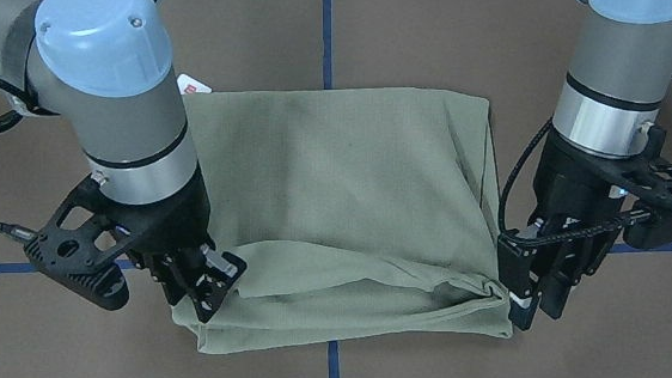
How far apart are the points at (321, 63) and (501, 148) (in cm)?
22.2
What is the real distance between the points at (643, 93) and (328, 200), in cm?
34.9
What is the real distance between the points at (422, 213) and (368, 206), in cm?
5.5
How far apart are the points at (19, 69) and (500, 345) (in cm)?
50.2
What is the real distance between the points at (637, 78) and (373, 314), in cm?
33.8
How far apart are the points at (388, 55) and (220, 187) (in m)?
0.243
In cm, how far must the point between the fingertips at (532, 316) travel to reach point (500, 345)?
7.7
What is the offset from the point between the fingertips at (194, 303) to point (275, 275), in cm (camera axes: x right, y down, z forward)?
7.1, -2.1, 2.5
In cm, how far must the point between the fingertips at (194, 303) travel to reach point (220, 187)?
13.3
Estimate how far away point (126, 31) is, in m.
0.504
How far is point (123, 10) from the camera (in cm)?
51.0
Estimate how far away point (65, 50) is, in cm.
49.8
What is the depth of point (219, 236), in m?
0.828
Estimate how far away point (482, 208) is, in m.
0.843
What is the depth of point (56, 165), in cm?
86.0
